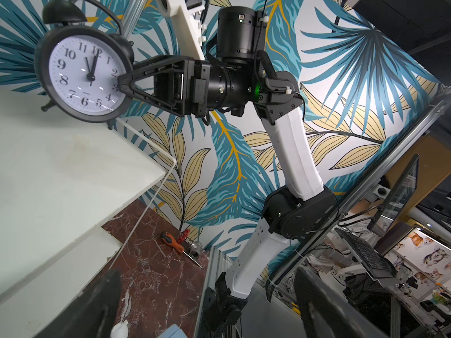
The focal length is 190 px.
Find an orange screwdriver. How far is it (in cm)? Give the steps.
Pixel: (167, 237)
Opposite edges: (161, 233), (203, 269)
Apparent size = sqrt((203 - 161)^2 + (269 - 233)^2) = 55 px
Physical size: about 20.1 cm
Distance from the camera = focal length * physical size / apparent size = 190 * 20.1 / 55 = 69.4 cm
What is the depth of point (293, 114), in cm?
31.8
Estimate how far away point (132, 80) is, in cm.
20.8
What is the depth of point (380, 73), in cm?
62.1
